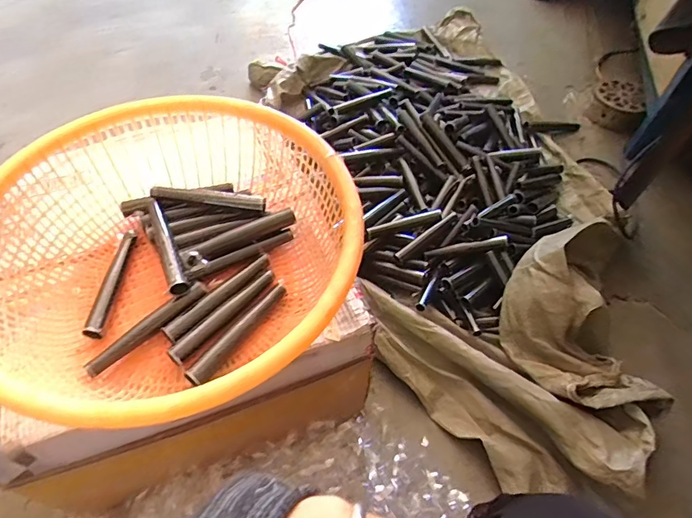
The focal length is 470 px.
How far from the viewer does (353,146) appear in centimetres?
102.5

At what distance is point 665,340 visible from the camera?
0.87m

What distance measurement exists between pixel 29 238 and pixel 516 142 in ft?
3.19

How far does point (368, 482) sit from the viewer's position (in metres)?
0.66

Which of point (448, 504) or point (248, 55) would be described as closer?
point (448, 504)

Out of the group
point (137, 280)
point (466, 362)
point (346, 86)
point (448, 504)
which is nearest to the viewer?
point (137, 280)

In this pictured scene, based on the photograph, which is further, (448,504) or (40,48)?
(40,48)

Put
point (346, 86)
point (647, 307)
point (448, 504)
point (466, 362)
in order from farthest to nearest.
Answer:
point (346, 86) > point (647, 307) > point (466, 362) > point (448, 504)

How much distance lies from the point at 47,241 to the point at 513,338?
720 millimetres

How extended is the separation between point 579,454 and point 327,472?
354mm

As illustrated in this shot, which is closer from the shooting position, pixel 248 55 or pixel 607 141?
pixel 607 141

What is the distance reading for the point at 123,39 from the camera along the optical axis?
1.38 meters

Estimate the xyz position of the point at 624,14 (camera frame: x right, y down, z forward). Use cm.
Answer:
(77.3, -68.4, 136.3)

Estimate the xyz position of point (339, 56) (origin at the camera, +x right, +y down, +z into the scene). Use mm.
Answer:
(-21, -553, 1276)

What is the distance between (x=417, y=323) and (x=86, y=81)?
44.76 inches

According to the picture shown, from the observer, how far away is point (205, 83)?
1274mm

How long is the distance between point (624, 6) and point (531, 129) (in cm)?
54.1

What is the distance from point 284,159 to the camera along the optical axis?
58.4 centimetres

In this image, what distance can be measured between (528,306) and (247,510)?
0.64 metres

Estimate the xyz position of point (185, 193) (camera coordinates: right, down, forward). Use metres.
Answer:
(-0.208, -0.085, 0.587)

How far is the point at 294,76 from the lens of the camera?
3.941 ft

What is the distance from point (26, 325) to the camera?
1.563 feet

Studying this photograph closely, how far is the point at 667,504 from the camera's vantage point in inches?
27.87
